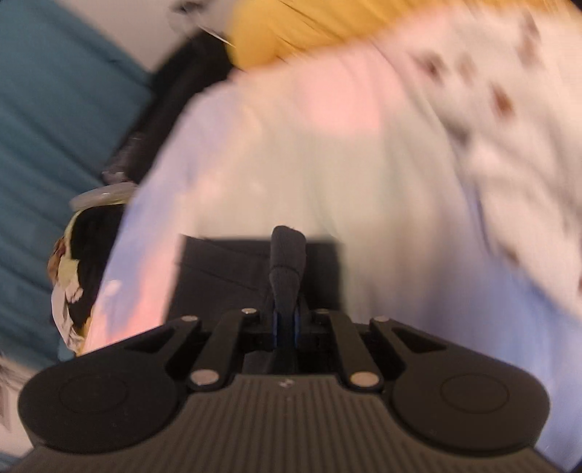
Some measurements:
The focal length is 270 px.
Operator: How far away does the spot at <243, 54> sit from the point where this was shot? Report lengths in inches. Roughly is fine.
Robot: 18 in
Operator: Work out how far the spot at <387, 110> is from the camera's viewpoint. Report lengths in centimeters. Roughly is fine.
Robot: 20 cm
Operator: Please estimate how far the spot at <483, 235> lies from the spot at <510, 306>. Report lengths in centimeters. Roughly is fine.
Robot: 4 cm
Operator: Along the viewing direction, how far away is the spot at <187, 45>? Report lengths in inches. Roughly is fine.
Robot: 34 in
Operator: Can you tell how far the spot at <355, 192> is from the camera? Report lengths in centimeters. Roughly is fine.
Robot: 19 cm
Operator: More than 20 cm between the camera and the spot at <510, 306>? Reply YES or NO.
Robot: NO
